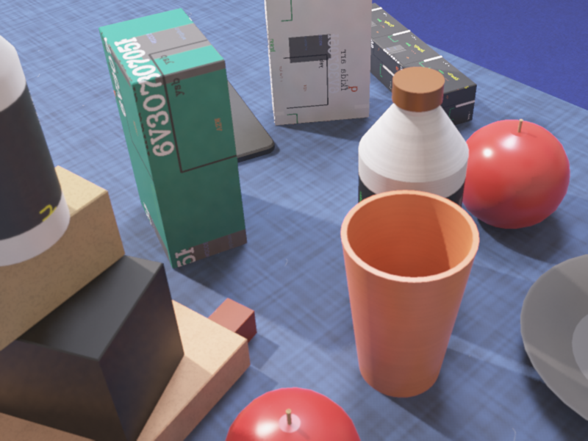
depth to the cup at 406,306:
37.9cm.
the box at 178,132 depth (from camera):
47.3cm.
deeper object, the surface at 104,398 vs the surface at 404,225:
The surface at 404,225.
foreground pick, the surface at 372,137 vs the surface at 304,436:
The surface at 304,436.
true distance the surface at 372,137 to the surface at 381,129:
0.9cm.
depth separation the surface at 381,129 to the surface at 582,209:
13.5cm.
